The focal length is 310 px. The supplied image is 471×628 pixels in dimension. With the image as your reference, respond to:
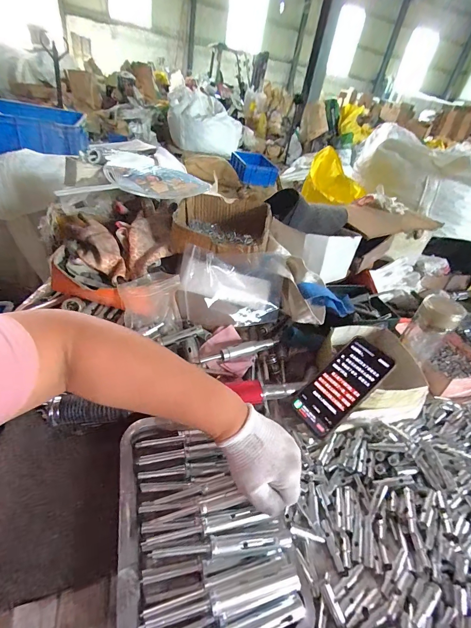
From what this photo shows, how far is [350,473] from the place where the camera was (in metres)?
0.43

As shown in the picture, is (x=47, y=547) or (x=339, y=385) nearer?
(x=47, y=547)

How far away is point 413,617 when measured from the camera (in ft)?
1.05

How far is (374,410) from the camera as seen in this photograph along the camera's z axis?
489 mm

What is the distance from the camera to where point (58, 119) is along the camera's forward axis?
1.17 m

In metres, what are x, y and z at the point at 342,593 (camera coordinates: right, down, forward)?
(0.117, 0.304, 0.335)

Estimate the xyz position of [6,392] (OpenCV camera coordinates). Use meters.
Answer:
(-0.189, 0.065, 0.253)

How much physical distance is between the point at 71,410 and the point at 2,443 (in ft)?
0.30

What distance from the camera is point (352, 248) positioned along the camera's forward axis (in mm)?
664

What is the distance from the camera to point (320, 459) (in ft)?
1.42

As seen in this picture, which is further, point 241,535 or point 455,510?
point 455,510

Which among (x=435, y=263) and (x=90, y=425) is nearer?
(x=90, y=425)

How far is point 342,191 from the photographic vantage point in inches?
62.58

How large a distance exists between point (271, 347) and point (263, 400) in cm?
11.7

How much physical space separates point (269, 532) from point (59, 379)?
0.28 meters

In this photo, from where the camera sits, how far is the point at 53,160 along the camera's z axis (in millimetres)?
894

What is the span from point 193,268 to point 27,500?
38.3 centimetres

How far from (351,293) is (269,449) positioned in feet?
1.77

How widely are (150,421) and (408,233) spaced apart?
780mm

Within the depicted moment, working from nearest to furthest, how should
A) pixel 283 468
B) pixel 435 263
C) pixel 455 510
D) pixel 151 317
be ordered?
pixel 283 468 → pixel 455 510 → pixel 151 317 → pixel 435 263

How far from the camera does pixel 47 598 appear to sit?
0.974ft

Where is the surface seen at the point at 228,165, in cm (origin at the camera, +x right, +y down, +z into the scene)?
(-4.9, -102.1, 208.9)

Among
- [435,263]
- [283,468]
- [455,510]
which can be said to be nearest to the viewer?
[283,468]
